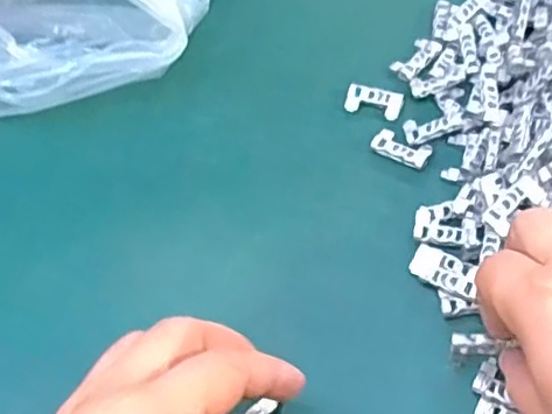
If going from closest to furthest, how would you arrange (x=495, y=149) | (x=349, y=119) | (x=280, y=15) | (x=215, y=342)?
1. (x=215, y=342)
2. (x=495, y=149)
3. (x=349, y=119)
4. (x=280, y=15)

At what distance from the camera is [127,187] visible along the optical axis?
374mm

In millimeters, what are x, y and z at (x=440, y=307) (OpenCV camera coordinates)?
(75, 46, 307)

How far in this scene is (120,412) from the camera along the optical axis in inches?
8.52

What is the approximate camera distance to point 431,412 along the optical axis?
11.19 inches

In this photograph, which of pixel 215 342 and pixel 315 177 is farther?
pixel 315 177

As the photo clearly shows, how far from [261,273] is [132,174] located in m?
0.092

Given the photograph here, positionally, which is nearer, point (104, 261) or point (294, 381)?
point (294, 381)

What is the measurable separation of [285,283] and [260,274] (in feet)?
0.044

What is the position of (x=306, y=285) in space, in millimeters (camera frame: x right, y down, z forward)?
(15, 37, 330)

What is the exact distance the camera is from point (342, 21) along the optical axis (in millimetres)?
415

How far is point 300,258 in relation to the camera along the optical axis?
33.7 cm

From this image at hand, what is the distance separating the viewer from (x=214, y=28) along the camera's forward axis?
416mm

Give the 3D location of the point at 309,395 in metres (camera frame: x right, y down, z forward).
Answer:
(0.015, 0.082, 0.299)

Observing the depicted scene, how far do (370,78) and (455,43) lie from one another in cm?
5.2

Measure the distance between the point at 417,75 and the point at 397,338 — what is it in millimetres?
154

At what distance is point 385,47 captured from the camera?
400mm

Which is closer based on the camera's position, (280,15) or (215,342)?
(215,342)

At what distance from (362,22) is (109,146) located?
0.160 meters

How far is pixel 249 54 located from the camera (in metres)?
0.405

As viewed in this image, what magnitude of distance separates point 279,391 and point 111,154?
0.183 meters

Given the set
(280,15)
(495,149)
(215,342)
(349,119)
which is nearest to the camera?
(215,342)

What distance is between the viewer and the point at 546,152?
1.020 ft
